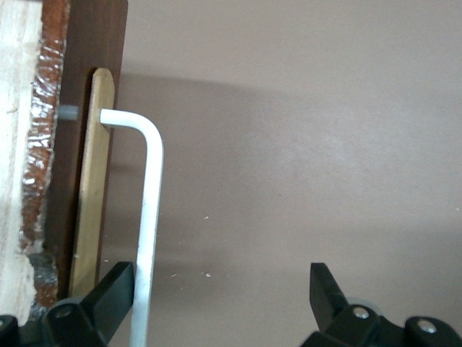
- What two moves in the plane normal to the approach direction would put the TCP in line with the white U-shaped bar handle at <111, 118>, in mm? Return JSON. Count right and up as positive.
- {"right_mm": -51, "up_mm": 87}
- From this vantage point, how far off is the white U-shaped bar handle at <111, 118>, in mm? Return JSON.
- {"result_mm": 141}
